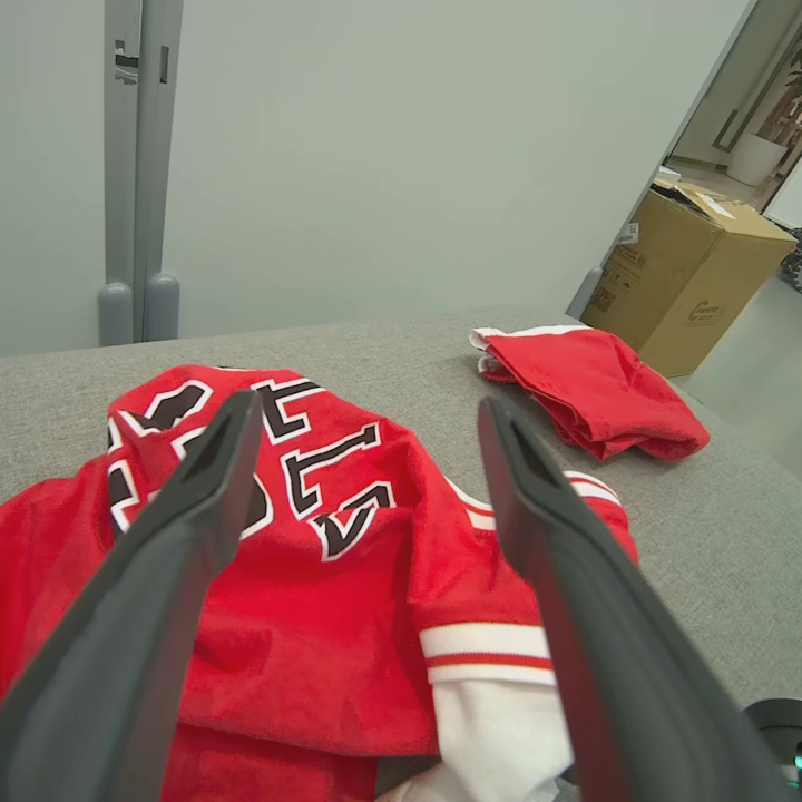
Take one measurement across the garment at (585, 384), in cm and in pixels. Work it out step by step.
Actual span ≈ 15.6 cm
Opposite edges: (518, 331), (678, 458)
Apparent span = sqrt((678 - 518)^2 + (458 - 331)^2) = 204 px
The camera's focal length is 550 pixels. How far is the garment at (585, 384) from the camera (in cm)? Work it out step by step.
Depth = focal length * actual span / apparent span = 550 * 15.6 / 204 = 42.1 cm
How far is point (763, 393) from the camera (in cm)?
162.3
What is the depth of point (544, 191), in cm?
93.2
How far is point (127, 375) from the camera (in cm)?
34.8
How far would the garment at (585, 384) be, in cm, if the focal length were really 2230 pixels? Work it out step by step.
Depth = focal length * actual span / apparent span = 2230 * 15.6 / 204 = 170.5 cm
